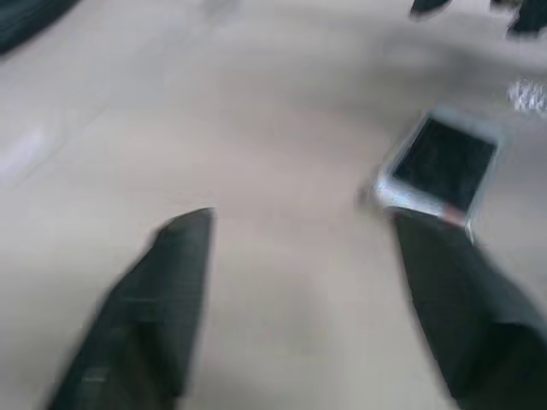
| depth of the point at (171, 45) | 27.9cm |
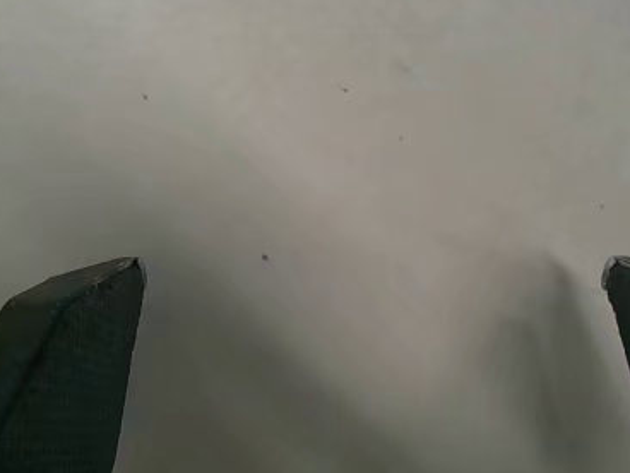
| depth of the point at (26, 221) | 10.8cm |
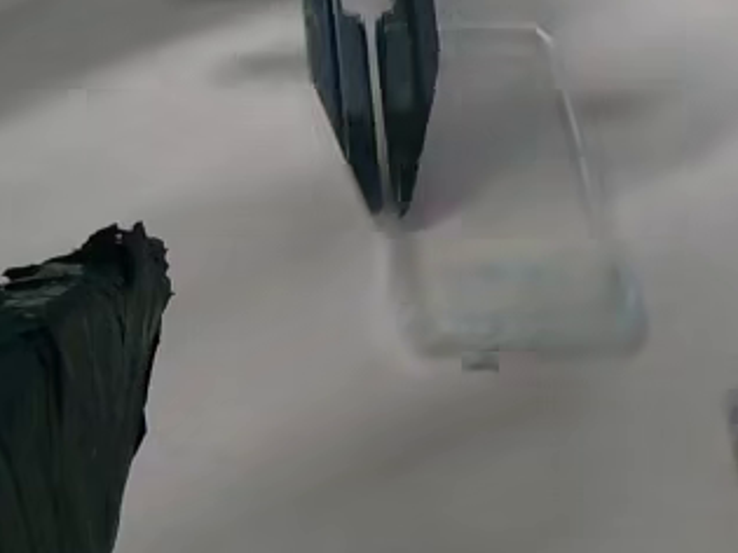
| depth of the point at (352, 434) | 20.3cm |
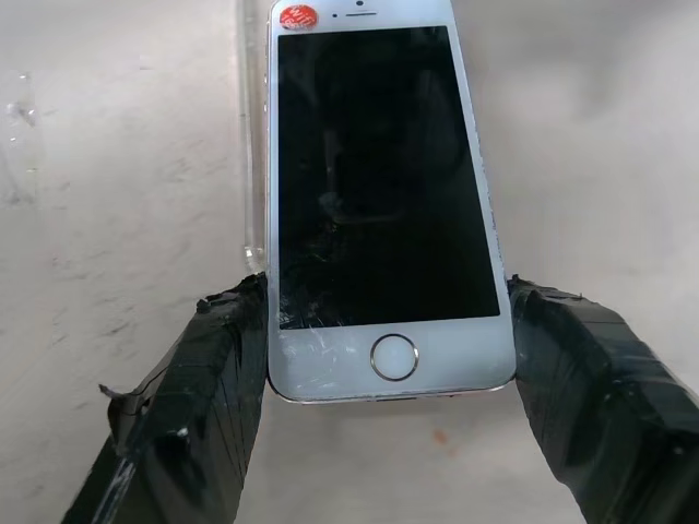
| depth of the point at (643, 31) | 13.9cm |
